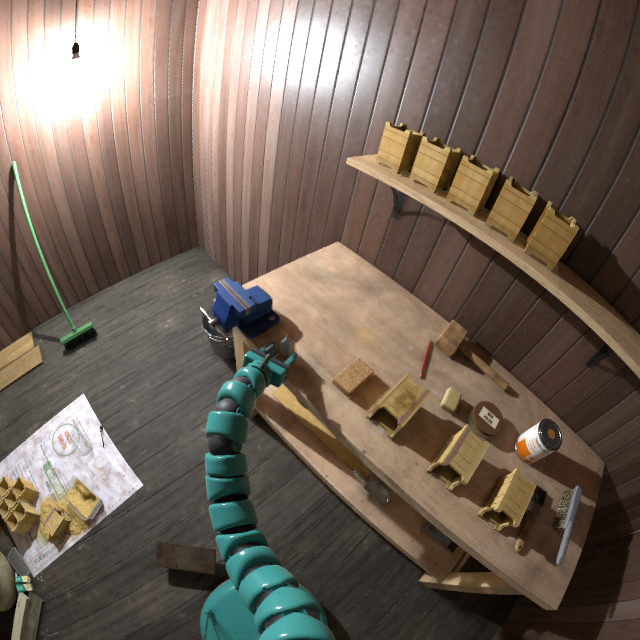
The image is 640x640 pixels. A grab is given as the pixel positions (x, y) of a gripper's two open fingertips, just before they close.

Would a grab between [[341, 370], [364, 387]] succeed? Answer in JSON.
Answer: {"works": true}

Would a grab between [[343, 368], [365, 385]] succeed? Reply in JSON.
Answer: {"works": true}

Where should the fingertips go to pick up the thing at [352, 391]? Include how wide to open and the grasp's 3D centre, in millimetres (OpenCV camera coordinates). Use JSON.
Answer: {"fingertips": [[342, 368], [363, 388]], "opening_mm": 87, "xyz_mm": [93, 166, 852]}

